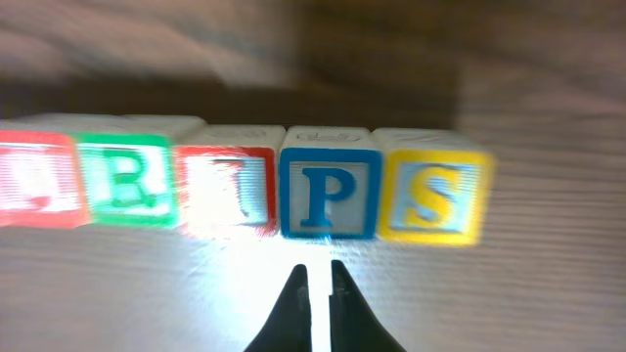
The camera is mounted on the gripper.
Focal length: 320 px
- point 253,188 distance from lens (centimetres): 9.7
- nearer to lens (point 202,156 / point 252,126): point 202,156
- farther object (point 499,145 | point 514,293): point 514,293
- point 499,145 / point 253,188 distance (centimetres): 9.4
